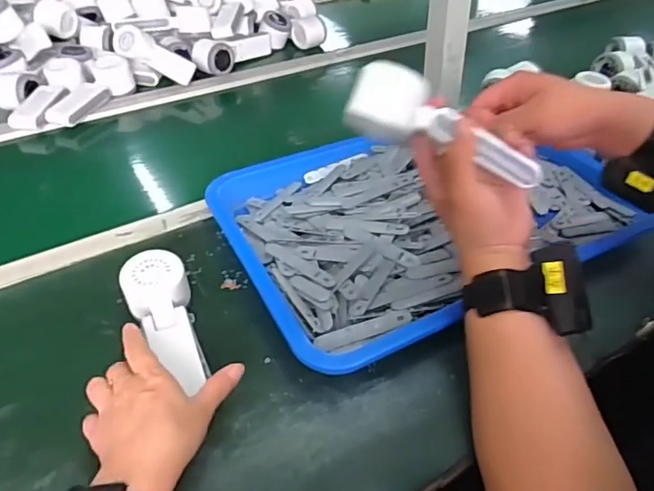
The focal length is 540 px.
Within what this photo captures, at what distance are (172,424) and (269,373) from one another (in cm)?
13.0

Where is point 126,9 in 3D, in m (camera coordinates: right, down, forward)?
(-0.382, -0.451, 1.062)

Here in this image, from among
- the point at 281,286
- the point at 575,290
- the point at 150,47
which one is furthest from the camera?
the point at 150,47

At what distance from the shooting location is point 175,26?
3.293 feet

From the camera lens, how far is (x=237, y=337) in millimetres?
529

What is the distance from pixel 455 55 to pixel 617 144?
0.969 ft

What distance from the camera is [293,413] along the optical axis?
1.527 feet

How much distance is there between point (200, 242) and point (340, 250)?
172 millimetres

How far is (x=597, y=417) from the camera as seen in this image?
1.315ft

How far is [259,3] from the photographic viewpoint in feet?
3.915

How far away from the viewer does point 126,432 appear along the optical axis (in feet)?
1.236

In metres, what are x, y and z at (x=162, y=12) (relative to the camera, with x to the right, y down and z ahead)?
(-0.307, -0.437, 1.035)

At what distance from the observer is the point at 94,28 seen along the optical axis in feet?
3.488

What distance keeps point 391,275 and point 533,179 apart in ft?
0.618

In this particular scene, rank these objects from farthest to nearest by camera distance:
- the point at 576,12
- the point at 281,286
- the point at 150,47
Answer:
the point at 576,12 → the point at 150,47 → the point at 281,286

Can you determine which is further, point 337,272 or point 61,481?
point 337,272

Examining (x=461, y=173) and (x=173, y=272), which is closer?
(x=461, y=173)

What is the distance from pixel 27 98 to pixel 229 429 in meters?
0.676

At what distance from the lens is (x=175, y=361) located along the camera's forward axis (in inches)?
18.79

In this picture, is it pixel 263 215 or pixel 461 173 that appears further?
pixel 263 215

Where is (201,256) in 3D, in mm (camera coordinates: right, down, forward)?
(-139, 13, 615)

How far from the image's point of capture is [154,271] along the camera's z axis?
0.524 metres

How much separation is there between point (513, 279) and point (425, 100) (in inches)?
6.45
